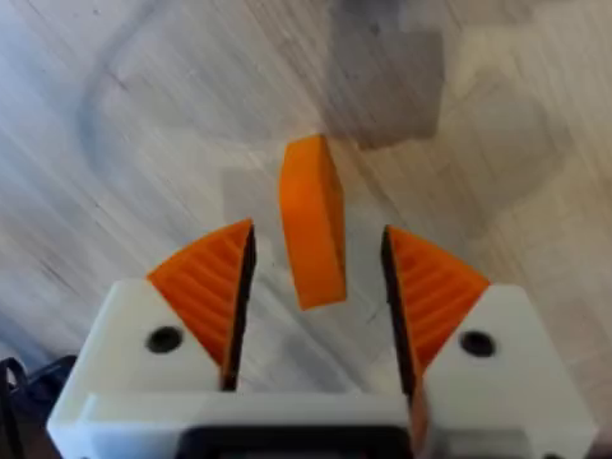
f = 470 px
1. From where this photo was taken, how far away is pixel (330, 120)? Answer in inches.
9.3 in.
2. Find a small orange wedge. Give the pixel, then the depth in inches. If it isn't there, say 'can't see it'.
(314, 218), 7.3 in
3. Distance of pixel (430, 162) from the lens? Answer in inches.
9.7 in.
